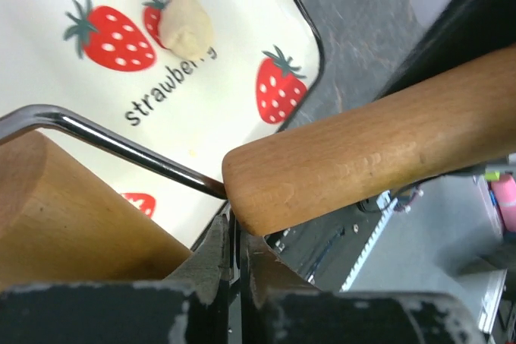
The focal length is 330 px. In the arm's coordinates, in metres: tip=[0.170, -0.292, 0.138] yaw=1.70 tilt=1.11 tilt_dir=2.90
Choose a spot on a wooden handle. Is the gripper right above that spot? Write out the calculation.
Wooden handle: pixel (476, 114)
Where the gripper would land: (141, 222)
Gap right in the picture ≈ 0.006 m
Gap up in the picture ≈ 0.029 m
Picture right, in the arm's axes = (cos(yaw), sin(yaw)) = (cos(1.70), sin(1.70)) = (-0.129, 0.992)
Picture up, in the arm's axes = (-sin(yaw), cos(yaw)) = (-0.992, -0.129)
Move = gap right × picture right + gap up × picture up = 0.006 × (-0.129, 0.992) + 0.029 × (-0.992, -0.129) = (-0.030, 0.002) m
New position = tip + move = (0.170, -0.292) + (-0.030, 0.002) = (0.140, -0.290) m
Length of the move = √((-0.030)² + 0.002²) = 0.030 m
Lined up (within 0.02 m)? 0.030 ≥ 0.02, so no
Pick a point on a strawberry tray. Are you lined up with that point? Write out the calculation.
Strawberry tray: pixel (190, 108)
Where the gripper would land: (141, 222)
Gap right in the picture ≈ 0.039 m
Gap up in the picture ≈ 0.097 m
Picture right, in the arm's axes = (cos(yaw), sin(yaw)) = (cos(1.70), sin(1.70)) = (-0.129, 0.992)
Picture up, in the arm's axes = (-sin(yaw), cos(yaw)) = (-0.992, -0.129)
Move = gap right × picture right + gap up × picture up = 0.039 × (-0.129, 0.992) + 0.097 × (-0.992, -0.129) = (-0.101, 0.026) m
New position = tip + move = (0.170, -0.292) + (-0.101, 0.026) = (0.069, -0.266) m
Length of the move = √((-0.101)² + 0.026²) = 0.104 m
Lined up (within 0.02 m)? 0.104 ≥ 0.02, so no
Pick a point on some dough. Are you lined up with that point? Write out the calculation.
Dough: pixel (185, 28)
Where the gripper would land: (141, 222)
Gap right in the picture ≈ 0.018 m
Gap up in the picture ≈ 0.147 m
Picture right, in the arm's axes = (cos(yaw), sin(yaw)) = (cos(1.70), sin(1.70)) = (-0.129, 0.992)
Picture up, in the arm's axes = (-sin(yaw), cos(yaw)) = (-0.992, -0.129)
Move = gap right × picture right + gap up × picture up = 0.018 × (-0.129, 0.992) + 0.147 × (-0.992, -0.129) = (-0.148, -0.001) m
New position = tip + move = (0.170, -0.292) + (-0.148, -0.001) = (0.022, -0.293) m
Length of the move = √((-0.148)² + (-0.001)²) = 0.148 m
Lined up (within 0.02 m)? 0.148 ≥ 0.02, so no
